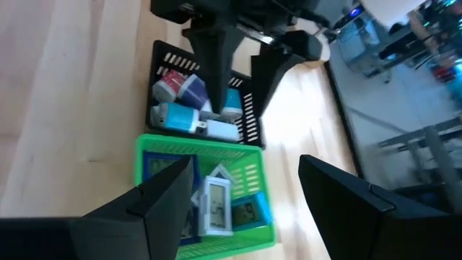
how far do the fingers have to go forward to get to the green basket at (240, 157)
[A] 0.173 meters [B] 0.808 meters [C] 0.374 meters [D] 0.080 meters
A
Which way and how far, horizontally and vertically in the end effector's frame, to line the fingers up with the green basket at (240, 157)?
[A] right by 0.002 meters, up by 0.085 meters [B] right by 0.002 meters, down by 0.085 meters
B
